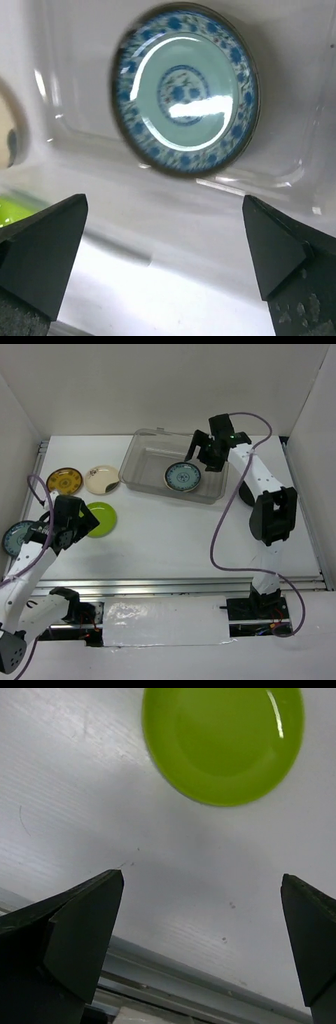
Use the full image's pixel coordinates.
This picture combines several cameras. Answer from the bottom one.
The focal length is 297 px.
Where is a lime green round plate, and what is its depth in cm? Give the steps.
Pixel: (223, 730)
Edge pixels: (144, 734), (303, 734)
Size in pixels = 303 - 144 = 159 px
Real size ~ 15.2 cm
Depth = focal length * real size / size in pixels = 297 * 15.2 / 159 = 28.4 cm
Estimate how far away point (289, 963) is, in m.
0.36
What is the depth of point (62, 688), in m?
0.24
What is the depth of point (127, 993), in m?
0.32
